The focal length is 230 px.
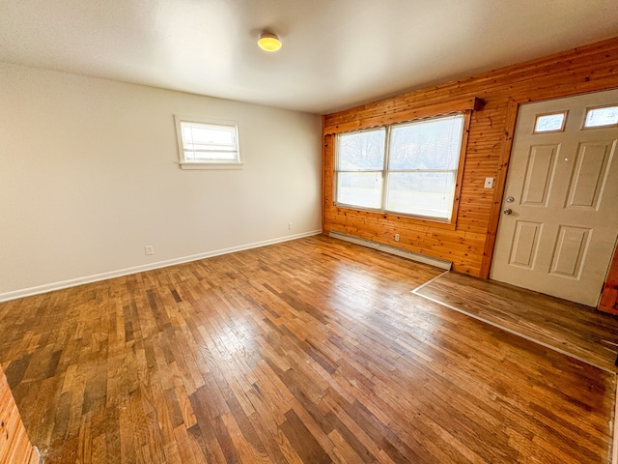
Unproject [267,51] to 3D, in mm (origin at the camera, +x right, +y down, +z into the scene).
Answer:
(-413, -1814, 2350)

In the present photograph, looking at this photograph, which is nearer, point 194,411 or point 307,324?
point 194,411

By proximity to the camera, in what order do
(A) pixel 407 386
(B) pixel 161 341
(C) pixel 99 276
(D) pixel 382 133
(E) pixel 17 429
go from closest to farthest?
(E) pixel 17 429 < (A) pixel 407 386 < (B) pixel 161 341 < (C) pixel 99 276 < (D) pixel 382 133

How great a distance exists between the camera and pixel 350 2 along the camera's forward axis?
1.69 metres

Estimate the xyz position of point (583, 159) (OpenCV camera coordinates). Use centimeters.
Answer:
(283, -74, 240)

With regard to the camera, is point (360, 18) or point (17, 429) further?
point (360, 18)

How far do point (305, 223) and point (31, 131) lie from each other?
4286 mm

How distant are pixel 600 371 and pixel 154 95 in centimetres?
549

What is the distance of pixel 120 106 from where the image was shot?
309 cm

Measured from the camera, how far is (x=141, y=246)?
3527 millimetres

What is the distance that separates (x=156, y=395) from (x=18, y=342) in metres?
1.61

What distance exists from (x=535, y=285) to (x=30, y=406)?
4730 millimetres

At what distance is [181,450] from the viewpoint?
1238mm

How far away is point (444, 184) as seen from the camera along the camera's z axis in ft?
11.4

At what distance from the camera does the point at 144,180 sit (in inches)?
134

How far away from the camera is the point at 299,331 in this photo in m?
2.19

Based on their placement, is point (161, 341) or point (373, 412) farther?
point (161, 341)

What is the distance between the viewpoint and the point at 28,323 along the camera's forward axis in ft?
7.58

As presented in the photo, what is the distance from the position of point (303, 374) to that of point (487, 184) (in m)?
3.18

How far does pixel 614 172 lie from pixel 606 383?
6.43ft

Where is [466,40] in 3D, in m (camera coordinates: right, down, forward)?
(1.47, -1.78, 2.17)

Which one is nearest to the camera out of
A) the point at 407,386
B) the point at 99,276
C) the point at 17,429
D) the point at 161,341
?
the point at 17,429

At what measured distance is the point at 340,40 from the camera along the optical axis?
2158 millimetres
